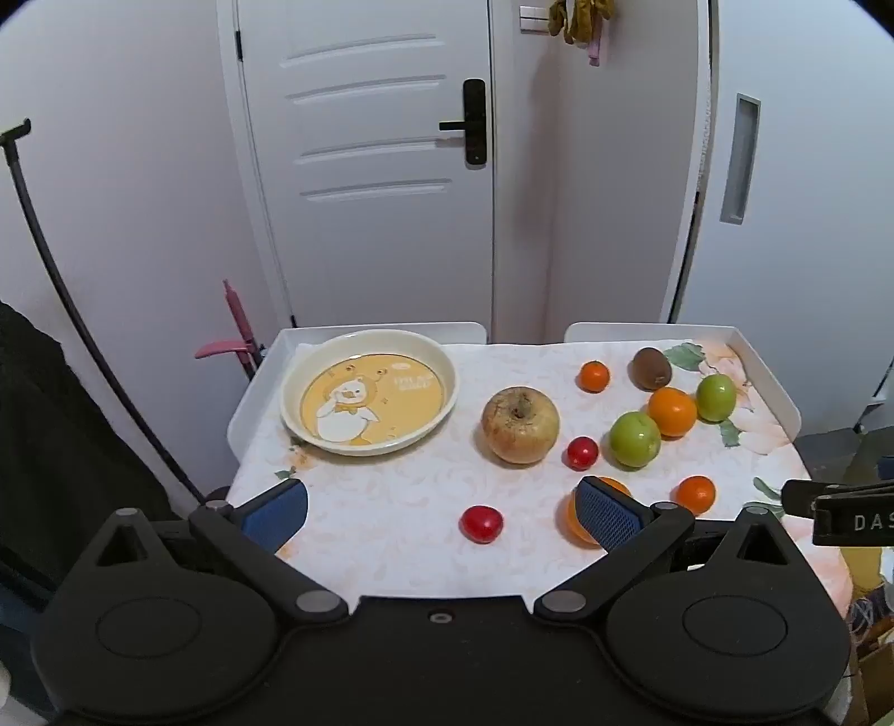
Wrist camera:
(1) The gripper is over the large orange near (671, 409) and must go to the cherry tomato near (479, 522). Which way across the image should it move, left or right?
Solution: left
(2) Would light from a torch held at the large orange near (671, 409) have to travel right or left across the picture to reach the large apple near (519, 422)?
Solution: left
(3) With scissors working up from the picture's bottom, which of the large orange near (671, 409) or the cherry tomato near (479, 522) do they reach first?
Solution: the cherry tomato
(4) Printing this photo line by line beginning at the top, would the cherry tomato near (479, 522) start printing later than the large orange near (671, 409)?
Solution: yes
